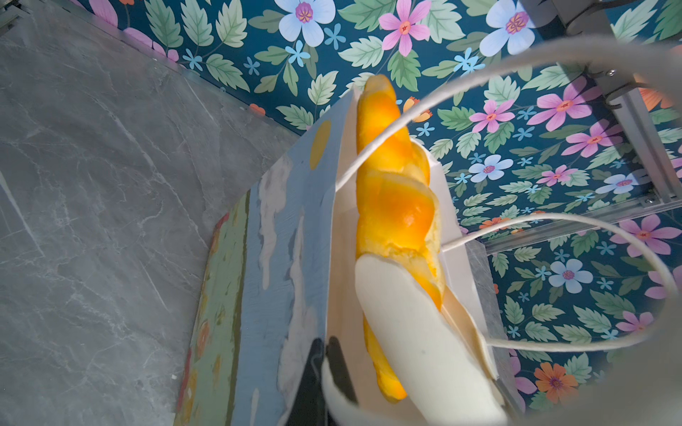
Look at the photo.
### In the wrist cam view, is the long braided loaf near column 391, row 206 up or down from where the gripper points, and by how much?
5 cm up

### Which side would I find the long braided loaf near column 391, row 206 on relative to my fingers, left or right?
right

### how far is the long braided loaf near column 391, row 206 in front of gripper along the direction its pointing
3 cm

